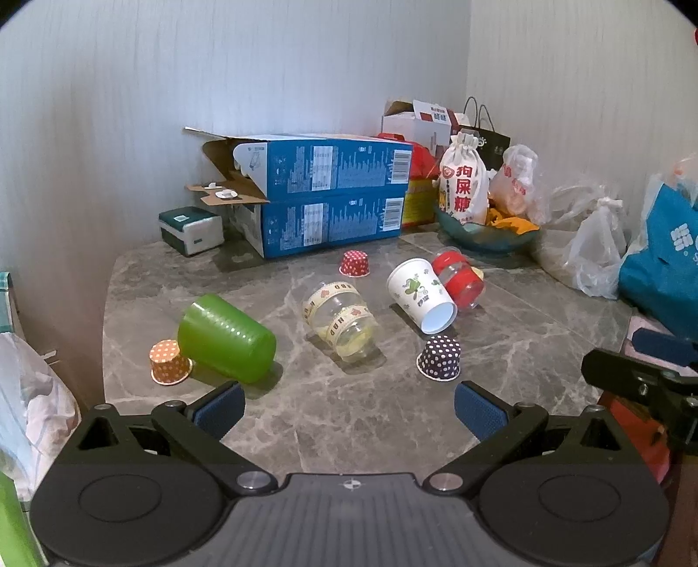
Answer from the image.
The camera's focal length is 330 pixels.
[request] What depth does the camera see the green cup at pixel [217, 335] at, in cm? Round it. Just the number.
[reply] 28
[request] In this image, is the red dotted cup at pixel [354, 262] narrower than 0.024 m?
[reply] Nope.
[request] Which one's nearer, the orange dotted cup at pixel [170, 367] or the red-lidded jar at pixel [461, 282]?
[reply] orange dotted cup
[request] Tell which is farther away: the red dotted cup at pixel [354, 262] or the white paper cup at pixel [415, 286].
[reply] red dotted cup
